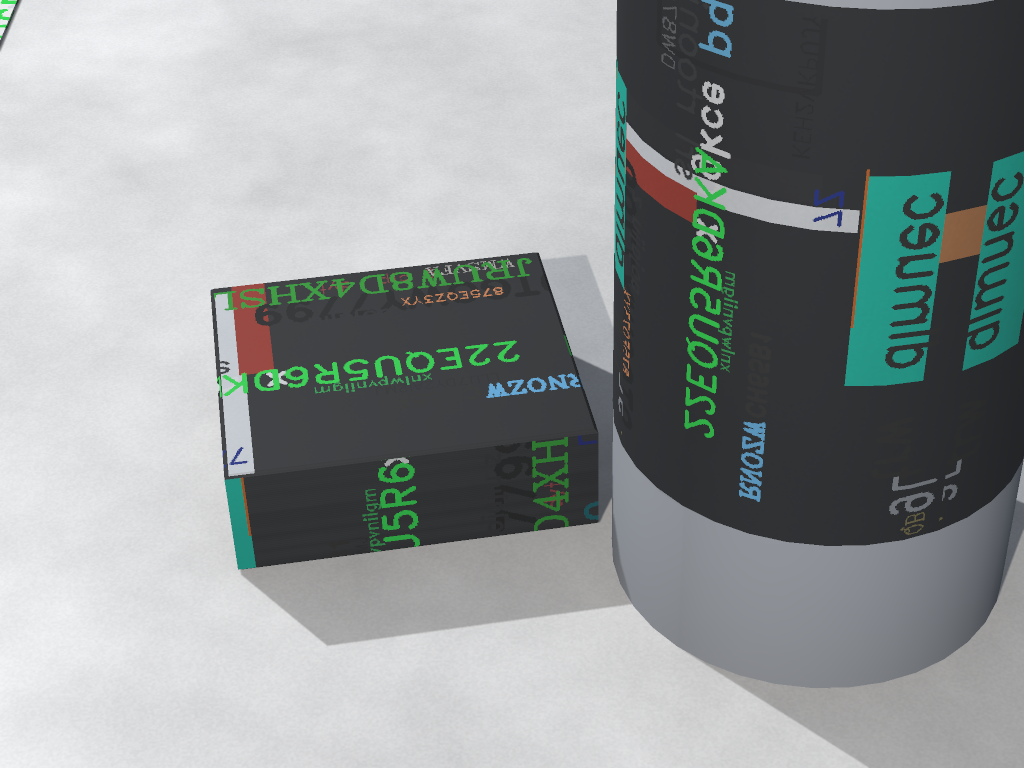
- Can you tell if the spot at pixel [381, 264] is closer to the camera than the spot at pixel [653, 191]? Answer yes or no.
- No
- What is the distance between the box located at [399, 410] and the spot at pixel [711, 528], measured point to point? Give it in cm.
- 8.5 centimeters
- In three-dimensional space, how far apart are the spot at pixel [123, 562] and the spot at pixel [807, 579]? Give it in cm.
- 15.8 centimeters
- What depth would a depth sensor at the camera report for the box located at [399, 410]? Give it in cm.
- 42.8 centimeters
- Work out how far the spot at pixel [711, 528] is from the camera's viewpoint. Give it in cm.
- 37.9 centimeters
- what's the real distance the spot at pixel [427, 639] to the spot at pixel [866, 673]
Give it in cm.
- 9.4 centimeters
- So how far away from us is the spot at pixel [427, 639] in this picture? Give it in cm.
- 40.9 centimeters
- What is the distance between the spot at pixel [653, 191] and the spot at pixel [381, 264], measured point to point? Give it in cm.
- 19.0 centimeters
